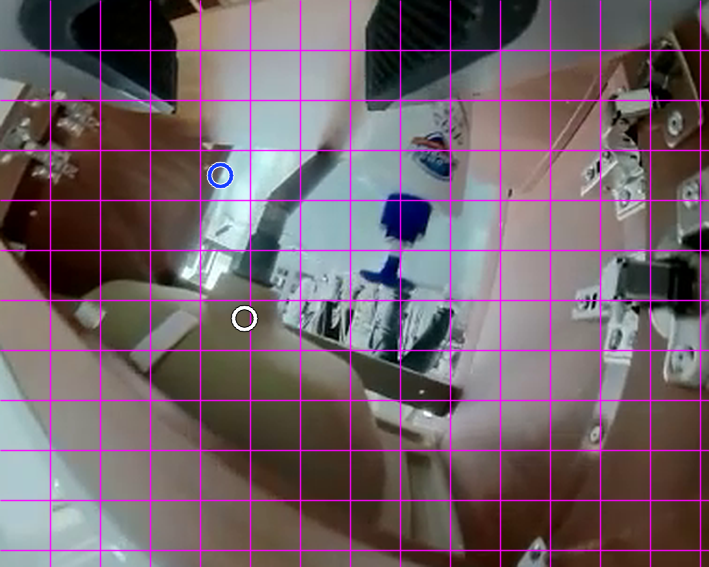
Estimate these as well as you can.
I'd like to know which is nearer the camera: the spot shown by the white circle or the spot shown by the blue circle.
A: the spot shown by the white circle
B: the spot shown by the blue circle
A
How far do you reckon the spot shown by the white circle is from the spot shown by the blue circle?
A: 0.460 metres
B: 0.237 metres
A
